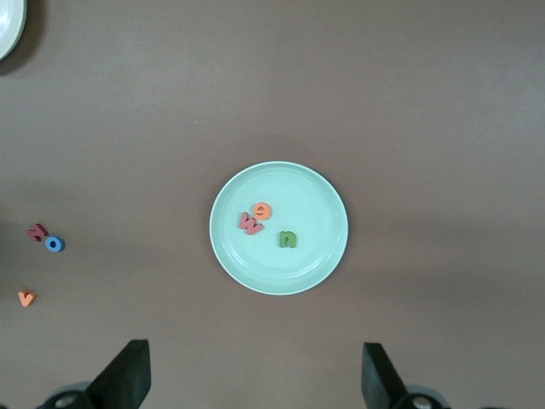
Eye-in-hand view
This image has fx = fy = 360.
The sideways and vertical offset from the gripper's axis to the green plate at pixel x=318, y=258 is 6.8 centimetres to the right and 4.5 centimetres down.
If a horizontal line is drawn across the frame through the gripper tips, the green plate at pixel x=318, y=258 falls above it.
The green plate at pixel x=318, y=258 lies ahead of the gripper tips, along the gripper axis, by 37.8 centimetres.
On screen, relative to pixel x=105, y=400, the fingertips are higher.
